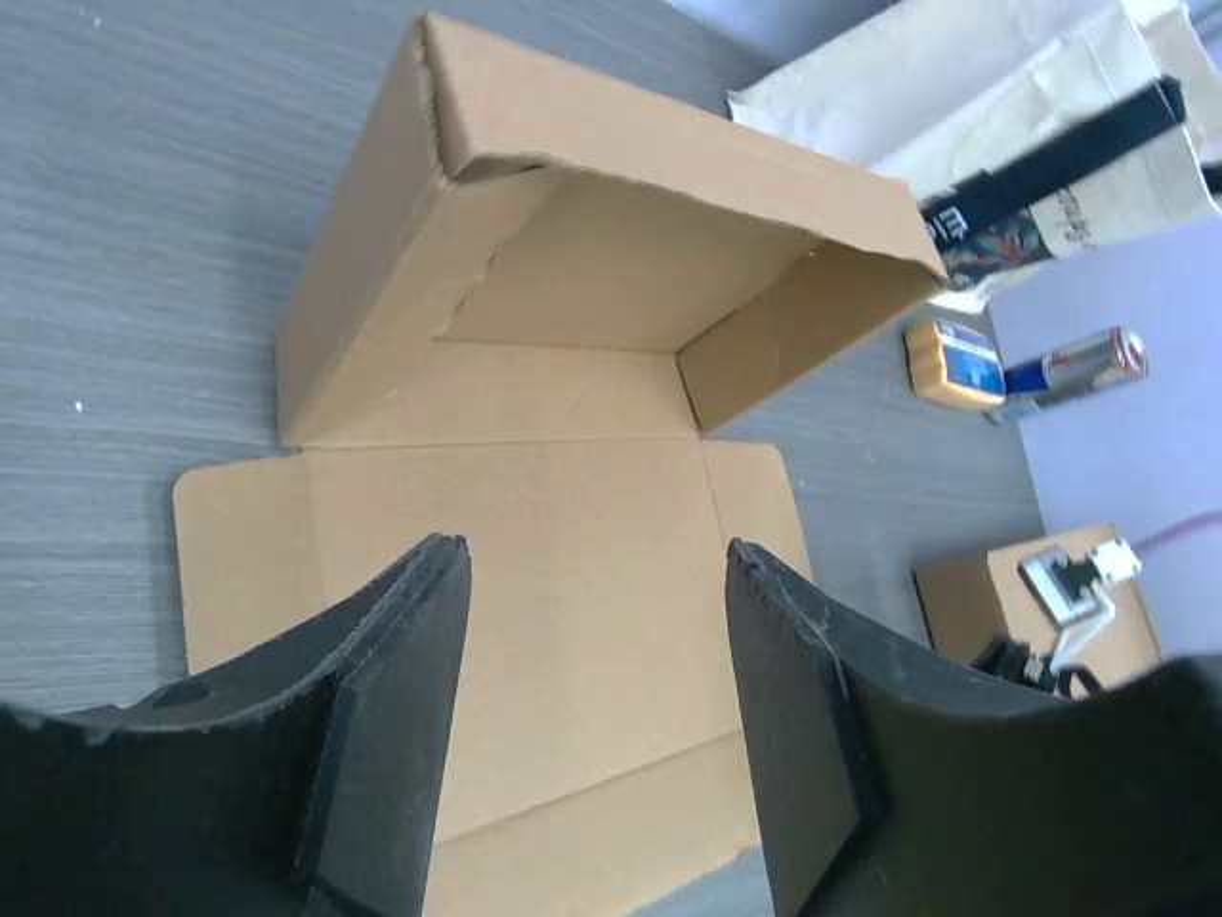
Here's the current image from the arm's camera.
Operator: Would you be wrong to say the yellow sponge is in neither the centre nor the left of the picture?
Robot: no
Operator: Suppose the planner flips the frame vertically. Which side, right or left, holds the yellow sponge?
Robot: right
